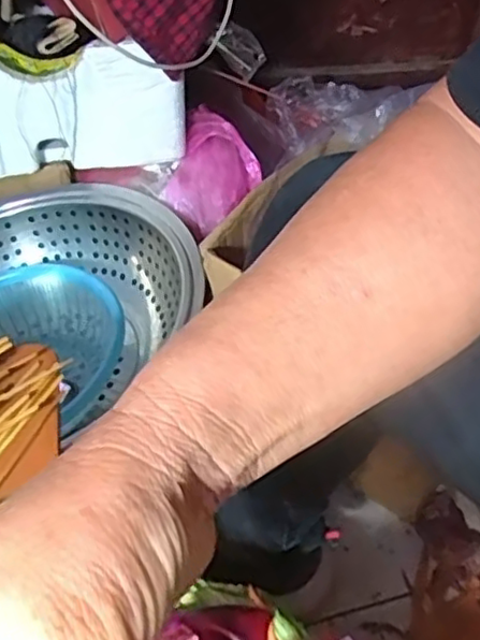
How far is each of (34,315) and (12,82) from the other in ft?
0.86

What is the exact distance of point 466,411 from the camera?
0.35 metres

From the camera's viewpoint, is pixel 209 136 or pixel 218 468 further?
pixel 209 136

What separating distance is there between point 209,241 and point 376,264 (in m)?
0.47

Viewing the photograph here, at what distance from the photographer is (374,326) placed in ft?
0.84

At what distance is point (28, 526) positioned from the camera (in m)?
0.20

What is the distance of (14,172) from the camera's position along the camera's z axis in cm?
79.0

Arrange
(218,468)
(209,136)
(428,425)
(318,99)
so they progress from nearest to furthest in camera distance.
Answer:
1. (218,468)
2. (428,425)
3. (209,136)
4. (318,99)

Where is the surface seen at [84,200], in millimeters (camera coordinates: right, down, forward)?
(-184, -144, 799)

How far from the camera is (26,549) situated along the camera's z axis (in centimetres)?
20.2

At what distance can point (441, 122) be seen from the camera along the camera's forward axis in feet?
0.92

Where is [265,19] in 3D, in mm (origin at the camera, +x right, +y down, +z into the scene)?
(53, -630, 1338)

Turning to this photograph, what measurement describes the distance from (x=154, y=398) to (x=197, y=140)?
64.2 centimetres

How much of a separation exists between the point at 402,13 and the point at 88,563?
150.9 centimetres

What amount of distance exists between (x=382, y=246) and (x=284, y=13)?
1.25m

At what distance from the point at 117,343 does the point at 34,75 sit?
30.8 centimetres

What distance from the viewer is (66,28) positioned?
0.65m

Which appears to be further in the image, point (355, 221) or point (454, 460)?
point (454, 460)

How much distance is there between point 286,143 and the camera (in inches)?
44.45

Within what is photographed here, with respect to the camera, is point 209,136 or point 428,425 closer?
point 428,425

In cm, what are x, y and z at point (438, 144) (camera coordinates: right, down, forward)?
(8.4, -7.4, 27.4)

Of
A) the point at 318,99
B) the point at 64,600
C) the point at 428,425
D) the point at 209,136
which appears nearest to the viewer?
the point at 64,600

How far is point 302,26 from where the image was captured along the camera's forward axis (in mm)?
1381
